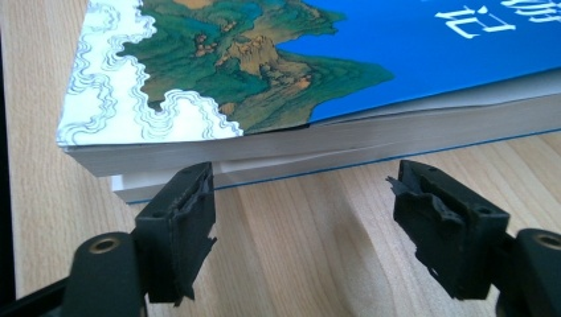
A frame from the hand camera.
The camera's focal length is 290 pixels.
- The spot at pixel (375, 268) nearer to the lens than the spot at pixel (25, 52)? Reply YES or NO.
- YES
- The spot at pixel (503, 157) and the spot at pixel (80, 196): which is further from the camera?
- the spot at pixel (503, 157)
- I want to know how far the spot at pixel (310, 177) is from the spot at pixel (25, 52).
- 159 mm
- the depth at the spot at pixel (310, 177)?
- 126 mm
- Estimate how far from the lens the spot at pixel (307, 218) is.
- 121 mm
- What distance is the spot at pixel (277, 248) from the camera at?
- 115 mm
